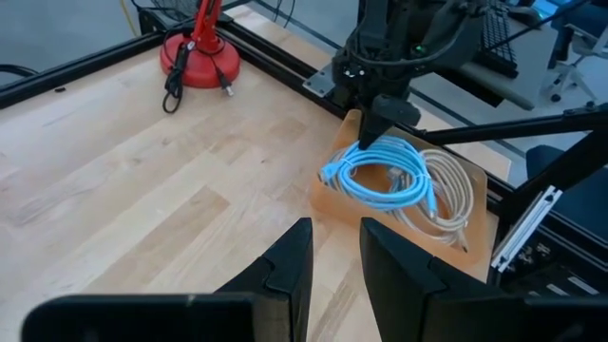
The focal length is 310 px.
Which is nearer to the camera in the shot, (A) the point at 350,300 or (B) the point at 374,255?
(B) the point at 374,255

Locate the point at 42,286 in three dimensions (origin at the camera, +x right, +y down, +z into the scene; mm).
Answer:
(-286, 121, 329)

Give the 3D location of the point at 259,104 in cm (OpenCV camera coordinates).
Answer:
(-8.9, -13.2, 58.7)

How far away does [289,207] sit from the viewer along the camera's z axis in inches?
18.25

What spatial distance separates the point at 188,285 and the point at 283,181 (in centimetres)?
20.3

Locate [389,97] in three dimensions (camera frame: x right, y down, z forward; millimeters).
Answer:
(107, -99, 397)

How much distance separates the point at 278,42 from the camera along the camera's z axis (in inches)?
28.85

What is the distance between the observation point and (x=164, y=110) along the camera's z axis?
1.695 ft

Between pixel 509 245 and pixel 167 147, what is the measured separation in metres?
0.567

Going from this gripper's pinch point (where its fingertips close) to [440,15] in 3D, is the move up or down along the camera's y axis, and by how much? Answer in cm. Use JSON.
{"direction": "up", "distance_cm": 19.0}

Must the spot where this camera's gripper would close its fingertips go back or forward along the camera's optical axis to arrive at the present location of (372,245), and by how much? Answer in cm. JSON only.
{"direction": "back", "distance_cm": 2.1}

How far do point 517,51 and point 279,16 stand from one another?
7.519 ft

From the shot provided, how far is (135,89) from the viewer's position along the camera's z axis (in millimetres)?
535

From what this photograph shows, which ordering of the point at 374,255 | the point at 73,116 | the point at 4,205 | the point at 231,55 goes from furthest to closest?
1. the point at 231,55
2. the point at 73,116
3. the point at 4,205
4. the point at 374,255

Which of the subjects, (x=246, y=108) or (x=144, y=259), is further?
(x=246, y=108)

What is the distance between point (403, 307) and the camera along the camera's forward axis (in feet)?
0.228

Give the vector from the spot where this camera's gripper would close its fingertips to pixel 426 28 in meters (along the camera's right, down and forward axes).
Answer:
(0.127, -0.186, 0.239)

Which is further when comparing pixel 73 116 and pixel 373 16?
pixel 73 116

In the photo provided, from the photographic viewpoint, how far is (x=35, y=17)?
2021mm

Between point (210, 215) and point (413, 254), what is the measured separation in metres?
0.386

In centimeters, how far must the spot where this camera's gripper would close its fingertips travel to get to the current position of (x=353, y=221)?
36.2

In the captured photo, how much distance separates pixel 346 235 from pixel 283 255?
394mm

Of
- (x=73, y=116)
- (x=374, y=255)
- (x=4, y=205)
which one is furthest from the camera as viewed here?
(x=73, y=116)

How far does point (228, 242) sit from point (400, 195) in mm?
245

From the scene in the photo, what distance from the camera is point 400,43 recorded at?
0.383 m

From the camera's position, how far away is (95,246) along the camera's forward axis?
1.200 ft

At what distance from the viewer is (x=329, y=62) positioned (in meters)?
0.733
